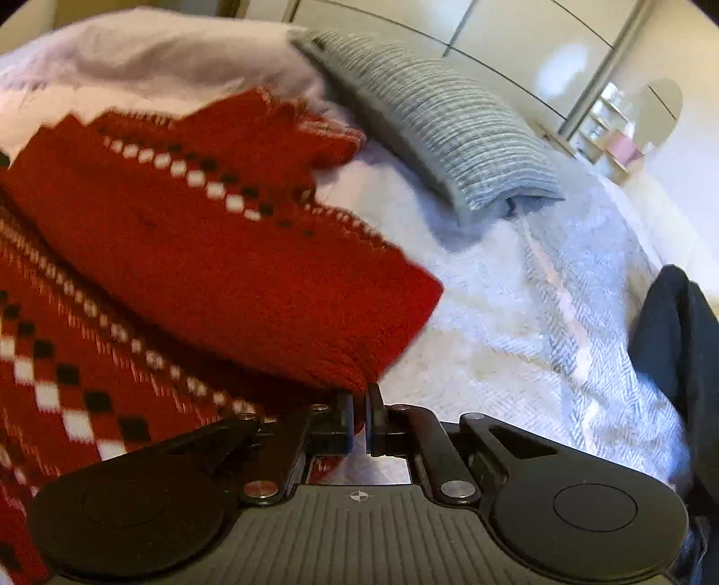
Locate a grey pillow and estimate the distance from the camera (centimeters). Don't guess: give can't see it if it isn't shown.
(449, 134), 32.5 cm
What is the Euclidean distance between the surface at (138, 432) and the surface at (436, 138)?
37.5 cm
